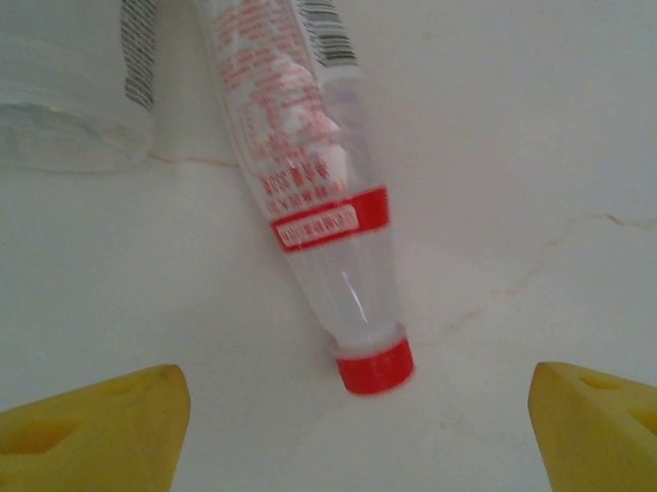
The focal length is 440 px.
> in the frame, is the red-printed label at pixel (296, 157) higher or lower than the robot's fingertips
In the frame, the red-printed label at pixel (296, 157) appears higher than the robot's fingertips.
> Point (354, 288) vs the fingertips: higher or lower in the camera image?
Point (354, 288) is higher in the camera image.
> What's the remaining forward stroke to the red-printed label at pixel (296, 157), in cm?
About 7.1 cm, forward only.
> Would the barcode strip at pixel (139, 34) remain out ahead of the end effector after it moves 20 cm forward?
no
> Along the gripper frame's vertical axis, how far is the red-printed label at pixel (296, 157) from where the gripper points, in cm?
For the arm to point straight at the red-printed label at pixel (296, 157), its up/down shift in the tool frame is 2.9 cm up.
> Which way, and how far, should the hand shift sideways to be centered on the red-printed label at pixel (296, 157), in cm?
About 2.0 cm to the left.
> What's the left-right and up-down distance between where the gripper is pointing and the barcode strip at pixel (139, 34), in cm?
Move the gripper 7.4 cm to the left and 6.6 cm up.
